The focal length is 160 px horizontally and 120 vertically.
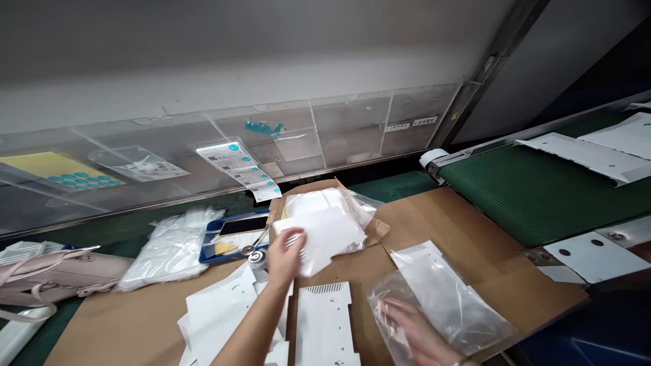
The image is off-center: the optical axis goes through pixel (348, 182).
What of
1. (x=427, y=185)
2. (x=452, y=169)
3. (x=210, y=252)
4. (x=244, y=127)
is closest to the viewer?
(x=244, y=127)

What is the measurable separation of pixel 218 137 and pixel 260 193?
289 millimetres

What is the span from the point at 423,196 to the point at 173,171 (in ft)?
2.854

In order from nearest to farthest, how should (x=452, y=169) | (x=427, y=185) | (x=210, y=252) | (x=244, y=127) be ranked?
(x=244, y=127) → (x=452, y=169) → (x=210, y=252) → (x=427, y=185)

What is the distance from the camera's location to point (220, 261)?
20.85 inches

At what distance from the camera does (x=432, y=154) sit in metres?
0.532

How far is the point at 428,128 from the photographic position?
0.586 m

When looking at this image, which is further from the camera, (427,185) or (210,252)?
(427,185)

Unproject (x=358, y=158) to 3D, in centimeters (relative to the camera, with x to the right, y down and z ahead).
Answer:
(3.9, -12.1, 60.9)

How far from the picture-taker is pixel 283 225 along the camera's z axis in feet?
1.125

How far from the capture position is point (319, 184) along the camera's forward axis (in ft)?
2.232

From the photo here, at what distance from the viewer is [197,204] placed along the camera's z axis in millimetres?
677

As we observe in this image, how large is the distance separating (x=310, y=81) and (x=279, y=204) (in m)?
0.509

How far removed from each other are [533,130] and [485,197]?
1.094 feet

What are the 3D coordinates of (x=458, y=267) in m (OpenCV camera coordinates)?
(0.356, 0.363, 0.518)

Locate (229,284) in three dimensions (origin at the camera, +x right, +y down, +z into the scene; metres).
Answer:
(-0.318, 0.361, 0.432)

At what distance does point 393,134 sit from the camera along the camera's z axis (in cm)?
55.4

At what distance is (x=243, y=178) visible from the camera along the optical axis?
51.9 cm

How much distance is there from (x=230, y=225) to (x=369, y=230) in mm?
536

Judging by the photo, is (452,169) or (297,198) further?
(297,198)

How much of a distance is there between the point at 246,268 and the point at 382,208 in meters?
0.528

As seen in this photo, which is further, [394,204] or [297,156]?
[394,204]

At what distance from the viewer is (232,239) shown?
0.577m
